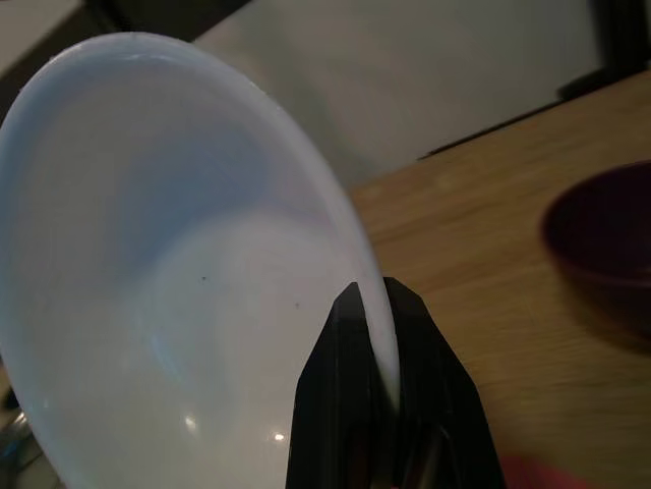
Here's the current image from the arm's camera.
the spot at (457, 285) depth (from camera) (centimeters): 34.9
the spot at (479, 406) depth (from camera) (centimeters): 6.5
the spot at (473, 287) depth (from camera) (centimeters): 33.6
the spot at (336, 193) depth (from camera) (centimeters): 7.1
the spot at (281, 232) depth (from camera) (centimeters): 12.1
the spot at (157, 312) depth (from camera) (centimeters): 15.0
